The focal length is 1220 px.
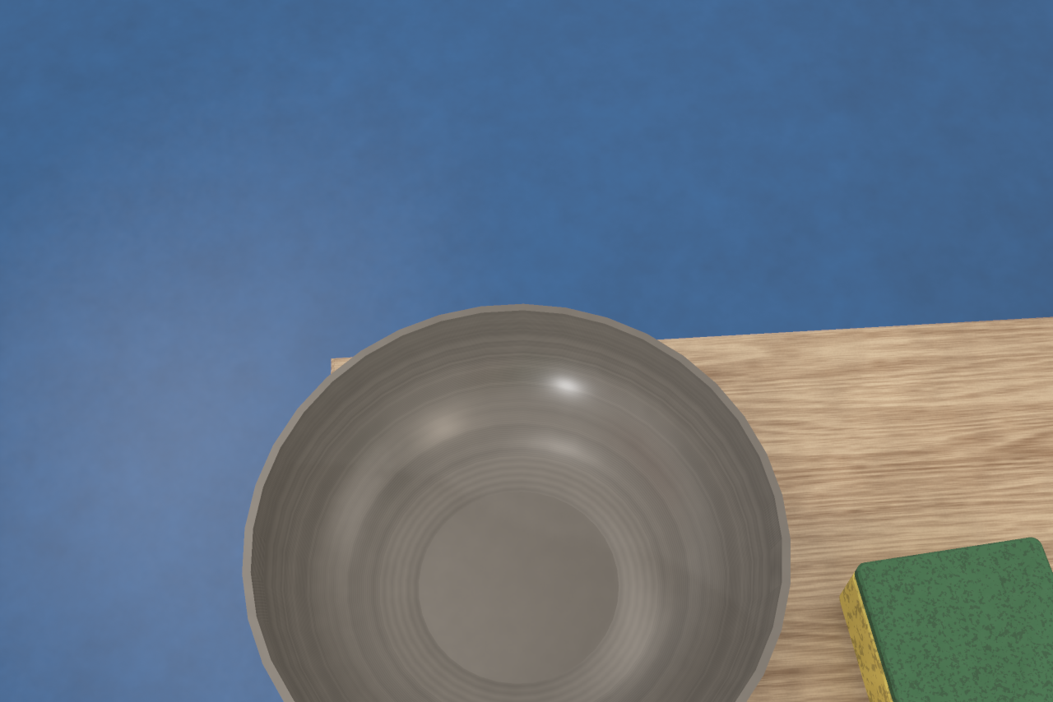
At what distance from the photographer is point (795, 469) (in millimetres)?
507

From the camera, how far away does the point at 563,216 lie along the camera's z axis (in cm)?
148.3

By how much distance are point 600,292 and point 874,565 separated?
3.250 ft

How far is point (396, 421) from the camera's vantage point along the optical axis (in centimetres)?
49.2

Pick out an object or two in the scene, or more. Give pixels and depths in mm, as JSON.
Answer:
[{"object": "bowl", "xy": [517, 523], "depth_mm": 490}]

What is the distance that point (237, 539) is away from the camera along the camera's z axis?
50.20 inches

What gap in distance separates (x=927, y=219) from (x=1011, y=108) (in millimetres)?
221

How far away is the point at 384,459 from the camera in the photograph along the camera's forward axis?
49.1 cm

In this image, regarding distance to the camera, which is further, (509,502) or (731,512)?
(509,502)

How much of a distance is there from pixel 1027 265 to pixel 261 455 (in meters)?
0.92

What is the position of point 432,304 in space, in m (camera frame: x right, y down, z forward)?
(-0.110, -0.054, 1.421)

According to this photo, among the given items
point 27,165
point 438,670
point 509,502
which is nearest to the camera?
point 438,670

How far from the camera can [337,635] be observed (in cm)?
45.4

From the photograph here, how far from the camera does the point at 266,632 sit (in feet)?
1.38

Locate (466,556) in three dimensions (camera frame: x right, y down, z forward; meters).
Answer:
(-0.024, 0.082, 0.484)

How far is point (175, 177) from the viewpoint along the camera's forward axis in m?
1.52

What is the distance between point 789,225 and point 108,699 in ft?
3.03

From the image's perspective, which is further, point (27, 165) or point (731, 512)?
point (27, 165)
